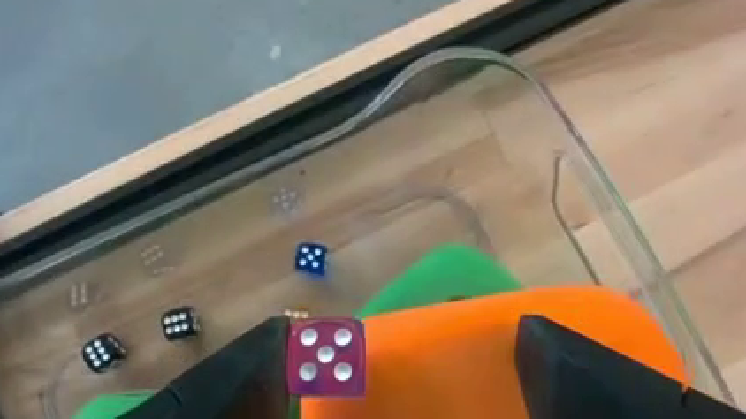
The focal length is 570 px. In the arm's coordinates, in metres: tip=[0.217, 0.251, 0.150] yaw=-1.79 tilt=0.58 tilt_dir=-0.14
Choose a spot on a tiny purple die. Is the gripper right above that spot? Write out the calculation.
Tiny purple die: at (326, 354)
Going straight down, the gripper lands at: (409, 336)
Error right in the picture ≈ -0.015 m
Error up in the picture ≈ -0.003 m
Picture right, in the arm's axes = (cos(yaw), sin(yaw)) = (cos(-1.79), sin(-1.79)) = (-0.217, -0.976)
Picture up, in the arm's axes = (-sin(yaw), cos(yaw)) = (0.976, -0.217)
Move = error right × picture right + error up × picture up = -0.015 × (-0.217, -0.976) + (-0.003) × (0.976, -0.217) = (0.000, 0.015) m
New position = tip + move = (0.217, 0.251) + (0.000, 0.015) = (0.217, 0.266) m
Distance to move = √(0.000² + 0.015²) = 0.015 m
Lined up (within 0.02 m)? 0.015 < 0.02, so yes
